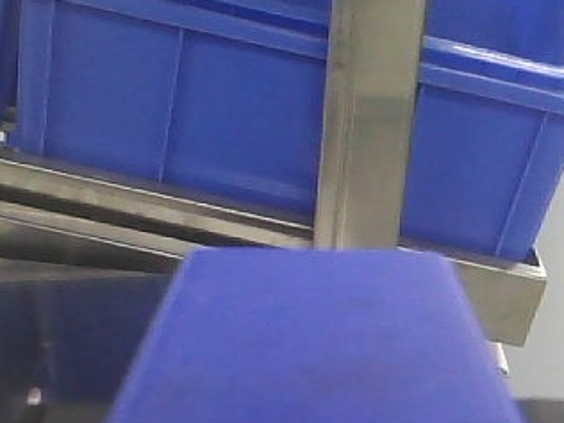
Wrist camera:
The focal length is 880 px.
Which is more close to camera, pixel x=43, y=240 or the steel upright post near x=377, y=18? steel upright post near x=377, y=18
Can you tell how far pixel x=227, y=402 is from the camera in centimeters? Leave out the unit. 9.4
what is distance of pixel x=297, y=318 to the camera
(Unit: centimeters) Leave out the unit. 10.9
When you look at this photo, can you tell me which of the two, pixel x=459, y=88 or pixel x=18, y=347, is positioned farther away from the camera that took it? pixel x=459, y=88
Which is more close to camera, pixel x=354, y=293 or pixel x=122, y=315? pixel x=354, y=293
